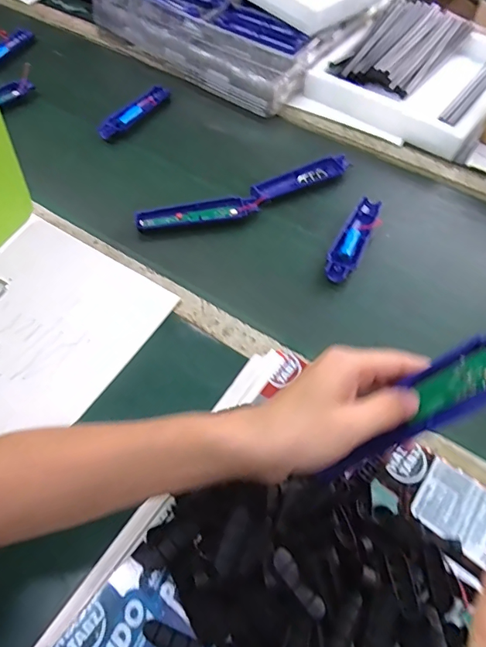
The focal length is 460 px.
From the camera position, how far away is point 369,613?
1.183 feet

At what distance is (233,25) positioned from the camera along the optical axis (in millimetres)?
826

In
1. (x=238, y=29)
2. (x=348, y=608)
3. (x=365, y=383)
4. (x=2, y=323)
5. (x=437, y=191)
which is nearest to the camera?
(x=365, y=383)

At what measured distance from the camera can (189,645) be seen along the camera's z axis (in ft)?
1.230

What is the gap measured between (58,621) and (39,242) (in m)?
0.420

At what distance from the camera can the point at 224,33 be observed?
0.816 m

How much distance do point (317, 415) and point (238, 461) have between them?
0.058 meters

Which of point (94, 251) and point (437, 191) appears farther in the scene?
point (437, 191)

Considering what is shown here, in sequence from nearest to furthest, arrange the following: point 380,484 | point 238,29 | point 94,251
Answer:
point 380,484 < point 94,251 < point 238,29

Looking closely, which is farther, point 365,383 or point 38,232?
point 38,232

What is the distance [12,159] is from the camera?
54.4 cm

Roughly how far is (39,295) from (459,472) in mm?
495

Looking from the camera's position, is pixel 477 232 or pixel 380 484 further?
pixel 477 232

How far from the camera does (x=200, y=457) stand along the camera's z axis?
0.304m

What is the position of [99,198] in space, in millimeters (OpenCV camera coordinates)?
(-241, -210, 750)

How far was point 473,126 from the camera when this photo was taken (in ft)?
2.449

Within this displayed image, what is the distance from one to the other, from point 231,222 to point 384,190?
0.246 m

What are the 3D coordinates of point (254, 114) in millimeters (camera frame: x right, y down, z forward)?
(20, -370, 794)

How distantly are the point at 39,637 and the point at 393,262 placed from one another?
1.816 ft

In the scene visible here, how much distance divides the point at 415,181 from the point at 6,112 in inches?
26.61

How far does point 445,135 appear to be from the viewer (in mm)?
740

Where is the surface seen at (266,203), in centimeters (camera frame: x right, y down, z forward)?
(3.3, -17.4, 65.7)

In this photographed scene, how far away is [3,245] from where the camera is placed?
58.1cm
